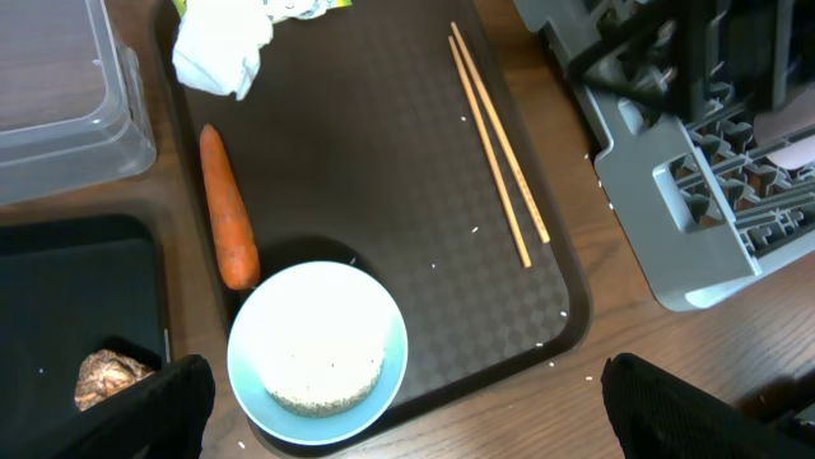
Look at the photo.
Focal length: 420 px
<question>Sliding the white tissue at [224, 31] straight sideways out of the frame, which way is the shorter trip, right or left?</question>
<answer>left</answer>
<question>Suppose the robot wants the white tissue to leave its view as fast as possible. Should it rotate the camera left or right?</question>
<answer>right</answer>
